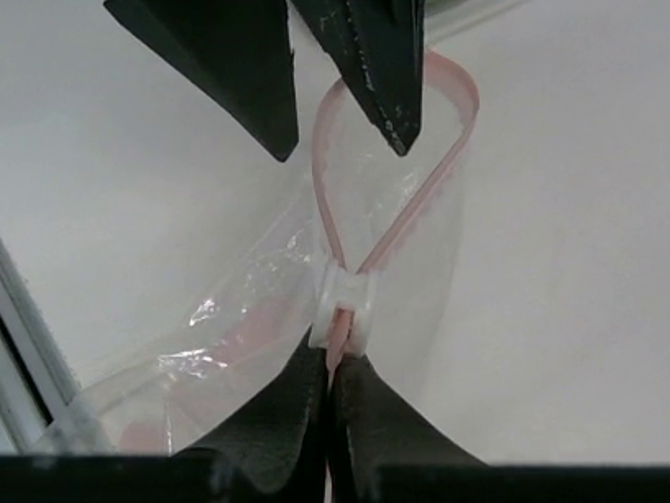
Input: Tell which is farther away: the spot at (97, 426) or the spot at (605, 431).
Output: spot at (605, 431)
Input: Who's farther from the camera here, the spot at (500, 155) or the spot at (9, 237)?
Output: spot at (500, 155)
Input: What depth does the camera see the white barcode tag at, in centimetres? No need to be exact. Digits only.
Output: not in the image
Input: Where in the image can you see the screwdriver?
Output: not in view
